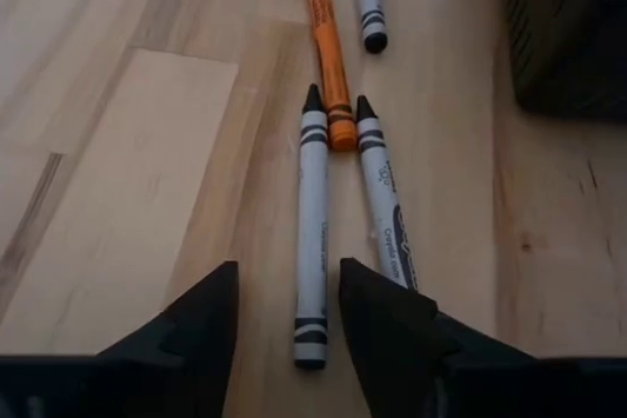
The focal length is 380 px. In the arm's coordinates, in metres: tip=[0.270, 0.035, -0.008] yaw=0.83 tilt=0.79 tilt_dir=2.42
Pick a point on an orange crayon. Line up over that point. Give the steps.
Orange crayon: at (342, 127)
Spot straight below the gripper: (295, 281)
Gap right in the image ≈ 0.017 m
Gap up in the image ≈ 0.049 m
Image right, in the arm's axes = (cos(yaw), sin(yaw)) = (cos(0.83), sin(0.83)) = (0.675, 0.738)
Image up, in the arm's axes = (-sin(yaw), cos(yaw)) = (-0.738, 0.675)
Move = gap right * image right + gap up * image up = 0.017 * (0.675, 0.738) + 0.049 * (-0.738, 0.675) = (-0.025, 0.046) m
New position = tip + move = (0.270, 0.035) + (-0.025, 0.046) = (0.245, 0.081) m
Length of the move = sqrt((-0.025)^2 + 0.046^2) = 0.052 m
Lined up to begin with (within 0.02 m)? 0.052 >= 0.02, so no
